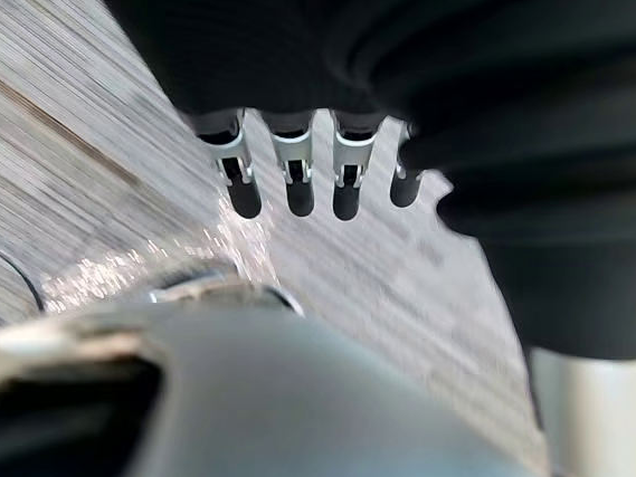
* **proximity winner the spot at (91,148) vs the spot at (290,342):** The spot at (290,342).
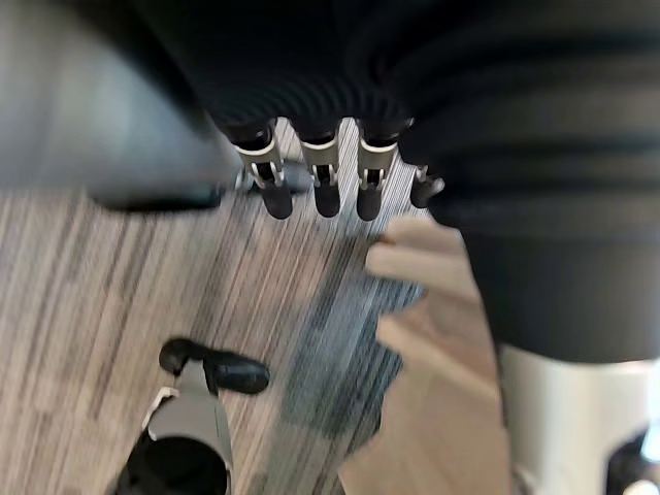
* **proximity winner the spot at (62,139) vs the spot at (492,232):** The spot at (492,232).
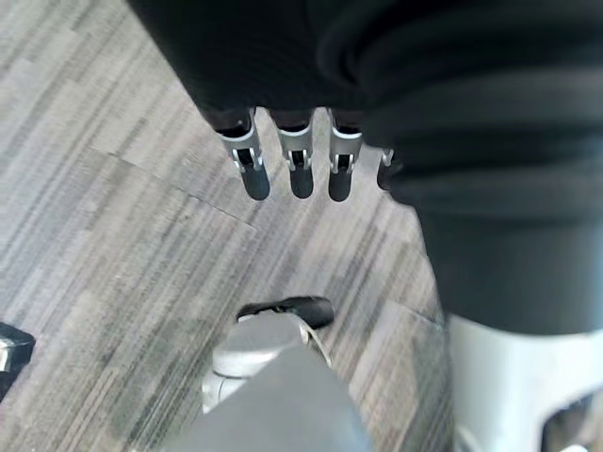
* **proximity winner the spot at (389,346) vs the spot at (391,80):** The spot at (391,80).
